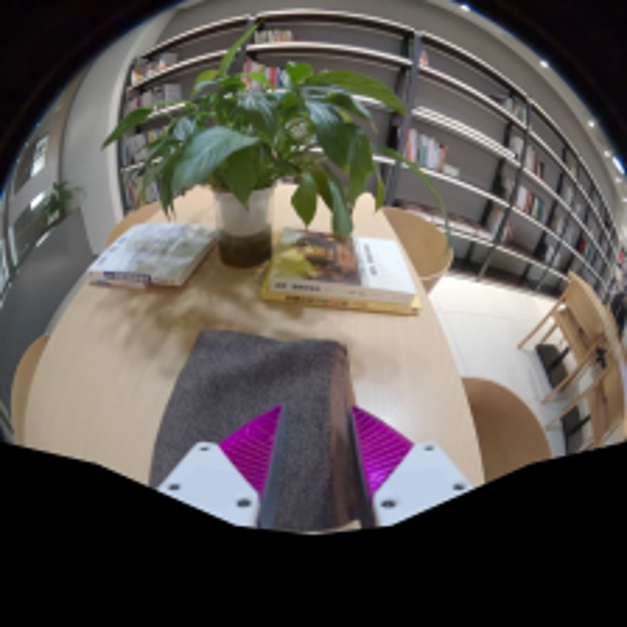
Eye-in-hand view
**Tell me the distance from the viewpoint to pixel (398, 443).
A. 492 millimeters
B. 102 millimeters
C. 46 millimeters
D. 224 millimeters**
B.

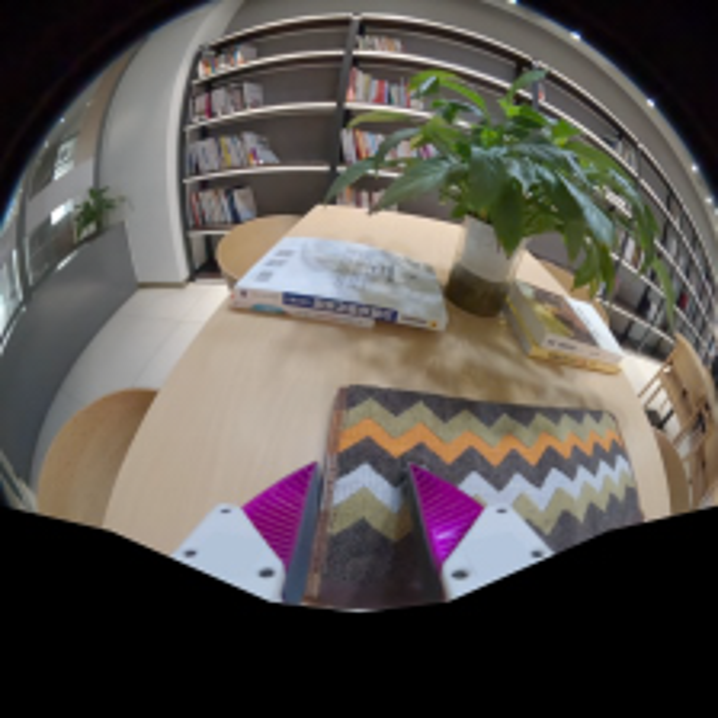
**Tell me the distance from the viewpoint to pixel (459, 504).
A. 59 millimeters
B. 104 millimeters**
B.

